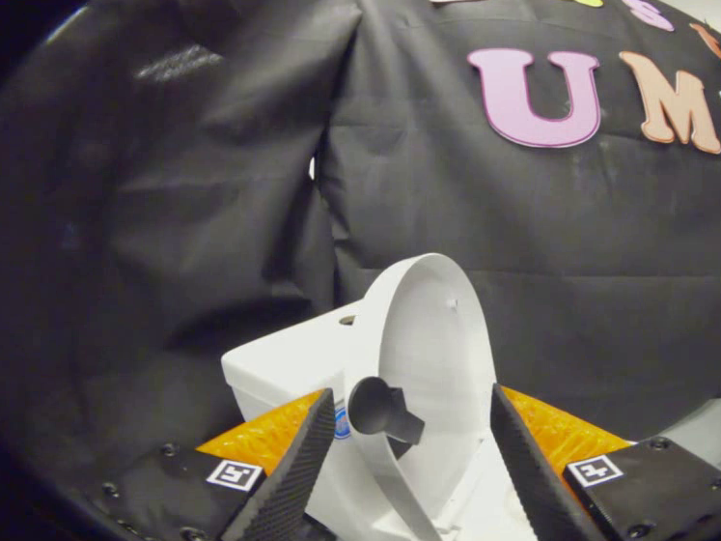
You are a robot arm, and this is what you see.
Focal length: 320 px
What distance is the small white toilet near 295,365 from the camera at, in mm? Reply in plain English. 252 mm from the camera.
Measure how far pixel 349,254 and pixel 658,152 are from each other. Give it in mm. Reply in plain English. It's about 788 mm.
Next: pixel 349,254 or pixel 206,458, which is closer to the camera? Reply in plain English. Pixel 206,458 is in front.
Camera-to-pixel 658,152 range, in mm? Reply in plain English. Maybe 421 mm.
